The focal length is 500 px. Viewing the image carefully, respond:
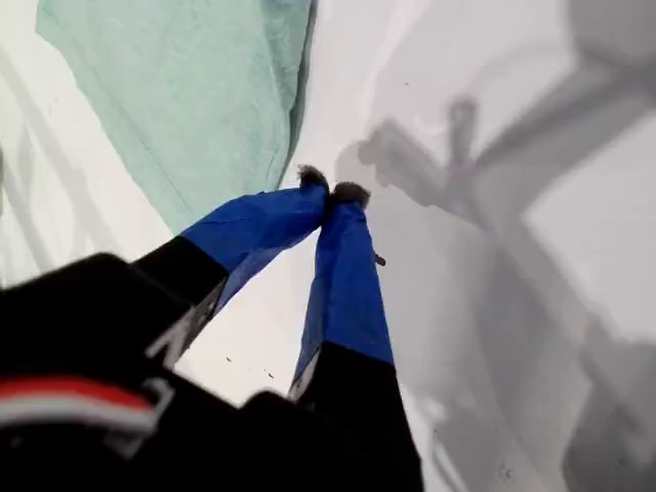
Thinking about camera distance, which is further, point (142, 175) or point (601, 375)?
point (142, 175)

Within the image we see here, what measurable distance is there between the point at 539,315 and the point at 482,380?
0.03 meters

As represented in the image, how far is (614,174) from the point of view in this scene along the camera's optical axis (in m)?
0.14

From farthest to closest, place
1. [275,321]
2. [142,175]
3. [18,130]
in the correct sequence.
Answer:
[18,130], [142,175], [275,321]

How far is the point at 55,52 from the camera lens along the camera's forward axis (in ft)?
1.24

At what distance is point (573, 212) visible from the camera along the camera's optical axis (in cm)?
14.8

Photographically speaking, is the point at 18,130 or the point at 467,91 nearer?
the point at 467,91

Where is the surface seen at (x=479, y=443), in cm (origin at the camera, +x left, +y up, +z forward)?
(-5.6, -7.2, 18.5)

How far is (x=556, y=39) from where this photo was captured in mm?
143

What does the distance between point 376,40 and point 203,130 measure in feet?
0.37

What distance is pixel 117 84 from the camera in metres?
0.31

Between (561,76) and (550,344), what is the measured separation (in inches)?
3.20

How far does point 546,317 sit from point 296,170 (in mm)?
120

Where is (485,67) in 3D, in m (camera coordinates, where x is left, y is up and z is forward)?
(-0.050, 0.056, 0.158)

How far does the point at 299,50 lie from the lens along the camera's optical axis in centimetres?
20.2

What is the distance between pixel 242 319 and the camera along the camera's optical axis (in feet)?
0.91

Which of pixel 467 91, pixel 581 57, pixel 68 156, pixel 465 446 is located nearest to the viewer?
pixel 581 57

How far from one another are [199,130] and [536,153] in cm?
17.2

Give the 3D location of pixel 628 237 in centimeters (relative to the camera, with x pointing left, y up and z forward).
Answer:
(-8.3, 0.2, 13.9)

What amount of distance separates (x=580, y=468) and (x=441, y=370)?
0.05 m

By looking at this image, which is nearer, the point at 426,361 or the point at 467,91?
the point at 467,91

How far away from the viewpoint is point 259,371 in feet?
0.90

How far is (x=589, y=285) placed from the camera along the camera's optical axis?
14.9cm
